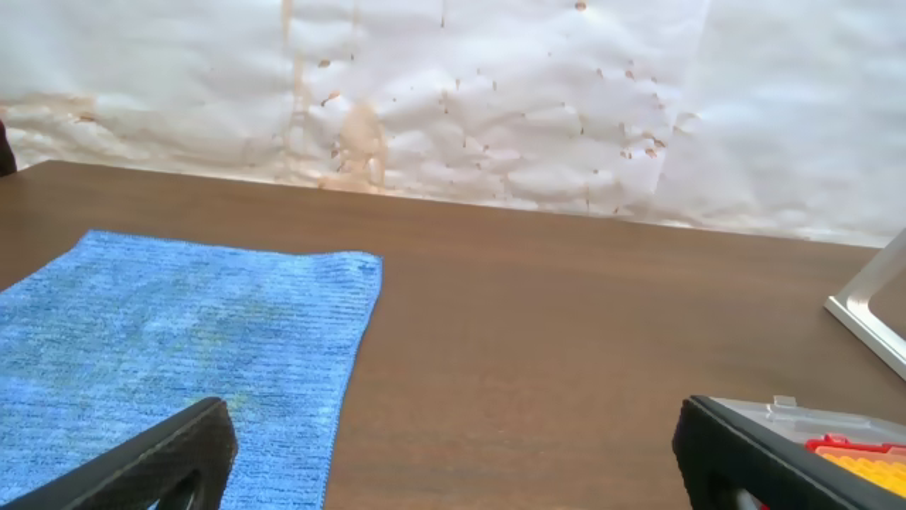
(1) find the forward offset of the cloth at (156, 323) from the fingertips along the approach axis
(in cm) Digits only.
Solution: 20.5
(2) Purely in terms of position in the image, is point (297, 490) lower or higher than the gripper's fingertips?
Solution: lower
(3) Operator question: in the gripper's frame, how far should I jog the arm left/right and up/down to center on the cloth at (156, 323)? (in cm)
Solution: 23.5 to the left, then 12.9 down
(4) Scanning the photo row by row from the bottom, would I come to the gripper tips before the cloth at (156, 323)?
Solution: yes
